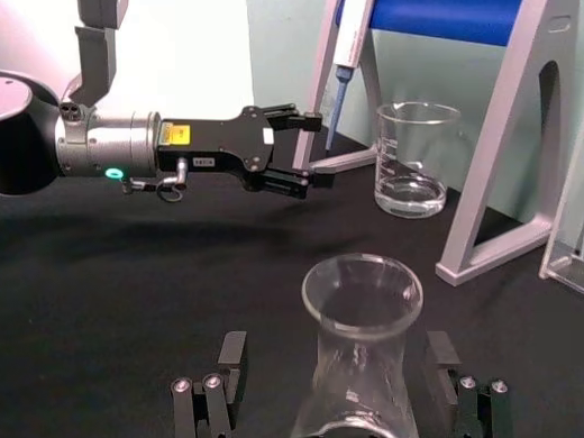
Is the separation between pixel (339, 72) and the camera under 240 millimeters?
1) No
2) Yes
1) No
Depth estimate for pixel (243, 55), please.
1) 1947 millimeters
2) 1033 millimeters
2) 1033 millimeters
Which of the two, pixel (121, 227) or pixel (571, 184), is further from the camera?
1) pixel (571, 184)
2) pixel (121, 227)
2) pixel (121, 227)
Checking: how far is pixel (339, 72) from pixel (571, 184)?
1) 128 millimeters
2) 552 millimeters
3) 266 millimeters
3) 266 millimeters
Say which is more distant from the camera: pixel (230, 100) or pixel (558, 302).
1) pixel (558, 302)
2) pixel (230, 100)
2) pixel (230, 100)
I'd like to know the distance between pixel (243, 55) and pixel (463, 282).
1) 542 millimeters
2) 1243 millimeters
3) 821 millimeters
3) 821 millimeters
